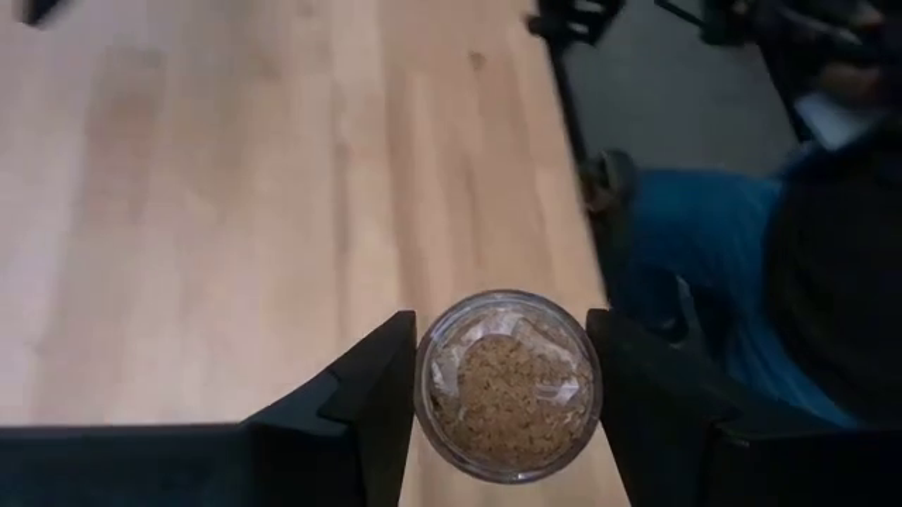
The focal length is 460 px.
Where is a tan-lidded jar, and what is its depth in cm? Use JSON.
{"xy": [509, 371], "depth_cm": 8.6}
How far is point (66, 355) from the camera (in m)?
0.290
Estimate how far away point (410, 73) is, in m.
0.452
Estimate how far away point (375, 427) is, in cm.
6.8
